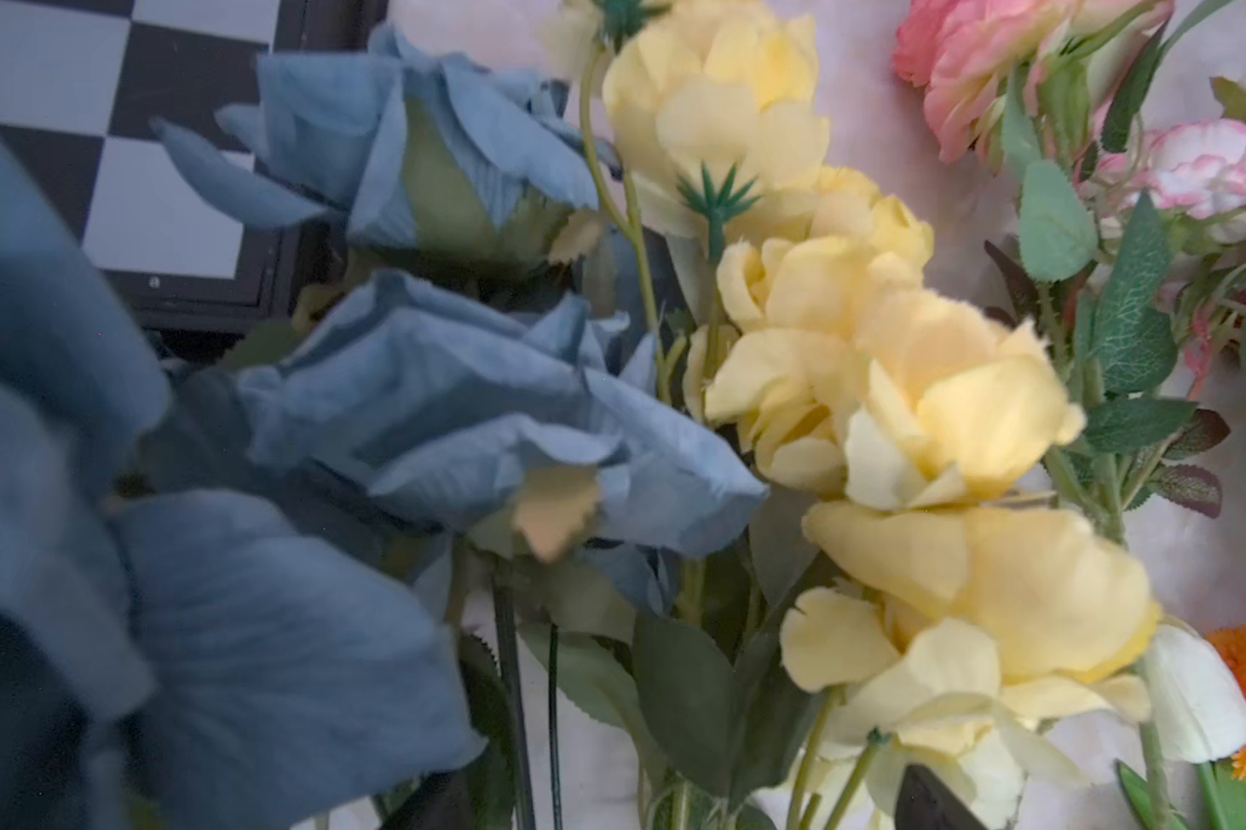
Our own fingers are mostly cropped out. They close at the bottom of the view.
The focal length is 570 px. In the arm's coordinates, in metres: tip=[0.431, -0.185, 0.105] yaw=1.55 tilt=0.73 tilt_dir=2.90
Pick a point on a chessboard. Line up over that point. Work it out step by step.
Chessboard: at (70, 57)
Going straight down, the gripper lands at: (630, 718)
Gap right in the image ≈ -0.161 m
Gap up in the image ≈ 0.168 m
Image right, in the arm's axes = (cos(yaw), sin(yaw)) = (cos(1.55), sin(1.55)) = (0.021, 1.000)
Image up, in the arm's axes = (-sin(yaw), cos(yaw)) = (-1.000, 0.021)
Move = gap right * image right + gap up * image up = -0.161 * (0.021, 1.000) + 0.168 * (-1.000, 0.021) = (-0.171, -0.157) m
Target = tip + move = (0.431, -0.185) + (-0.171, -0.157) = (0.260, -0.342) m
Distance to move = sqrt((-0.171)^2 + (-0.157)^2) = 0.232 m
Already lined up (within 0.02 m)? 0.232 >= 0.02, so no
